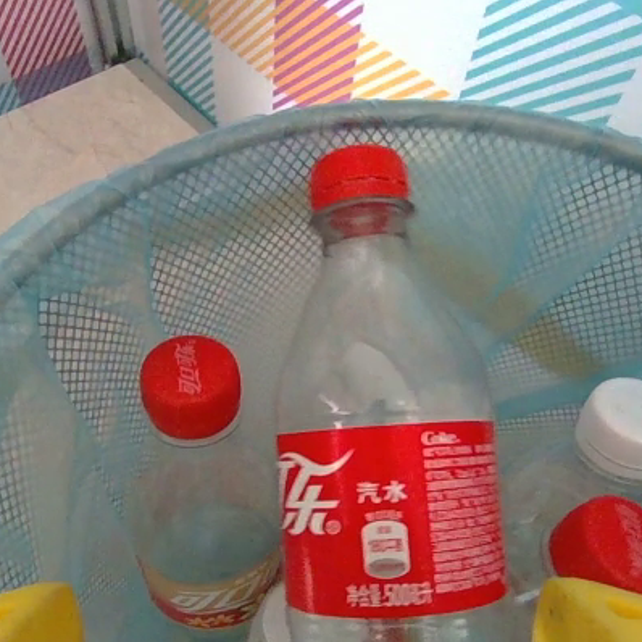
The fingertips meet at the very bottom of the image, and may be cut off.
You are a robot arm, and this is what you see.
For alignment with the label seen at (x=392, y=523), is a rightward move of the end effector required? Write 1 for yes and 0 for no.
1

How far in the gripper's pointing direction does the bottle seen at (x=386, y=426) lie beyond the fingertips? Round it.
Roughly 7 centimeters.

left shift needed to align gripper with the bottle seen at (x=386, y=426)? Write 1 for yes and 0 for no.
0

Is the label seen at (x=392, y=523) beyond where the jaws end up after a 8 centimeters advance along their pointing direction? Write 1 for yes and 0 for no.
0

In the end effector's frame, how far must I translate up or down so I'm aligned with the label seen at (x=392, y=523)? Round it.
Down: 3 centimeters.

